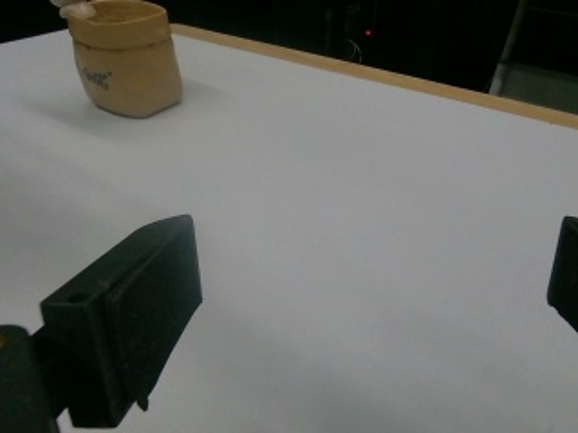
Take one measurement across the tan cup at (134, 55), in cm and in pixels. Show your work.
Actual span ≈ 7.6 cm
Endpoints: (78, 68), (172, 48)
Span in the image = √((172 - 78)² + (68 - 48)²) = 96 px
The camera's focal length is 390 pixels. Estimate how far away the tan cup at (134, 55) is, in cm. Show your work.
Distance from the camera = focal length × actual span / span in the image = 390 × 7.6 / 96 = 30.9 cm
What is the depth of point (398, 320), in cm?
18.7
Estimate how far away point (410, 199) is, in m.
0.262
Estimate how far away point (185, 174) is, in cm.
27.2
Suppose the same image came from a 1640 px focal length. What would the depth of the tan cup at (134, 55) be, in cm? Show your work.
Distance from the camera = focal length × actual span / span in the image = 1640 × 7.6 / 96 = 129.8 cm
